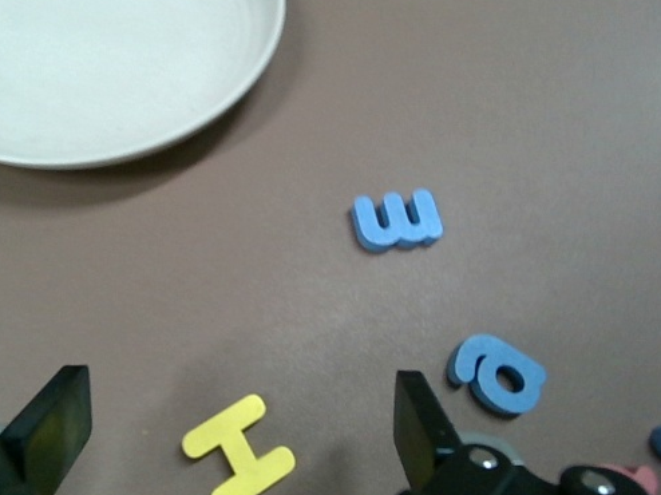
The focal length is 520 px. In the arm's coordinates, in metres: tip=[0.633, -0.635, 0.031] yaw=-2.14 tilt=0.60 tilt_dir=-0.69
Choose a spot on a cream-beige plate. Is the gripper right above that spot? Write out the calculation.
Cream-beige plate: pixel (71, 14)
Spot straight below the gripper: (242, 408)
Offset right in the picture ≈ -0.096 m
Offset up in the picture ≈ 0.198 m
Picture right, in the arm's axes = (cos(yaw), sin(yaw)) = (cos(-2.14), sin(-2.14)) = (-0.539, -0.842)
Picture up, in the arm's axes = (-sin(yaw), cos(yaw)) = (0.842, -0.539)
Move = offset right · picture right + offset up · picture up = -0.096 · (-0.539, -0.842) + 0.198 · (0.842, -0.539) = (0.218, -0.026) m
Goal = tip + move = (0.633, -0.635) + (0.218, -0.026) = (0.851, -0.661) m
Length of the move = √(0.218² + (-0.026)²) = 0.220 m
Lined up (within 0.02 m)? 0.220 ≥ 0.02, so no
